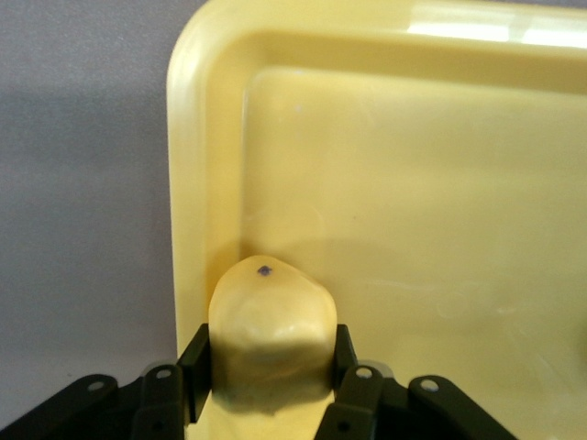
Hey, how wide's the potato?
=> 1.9 inches
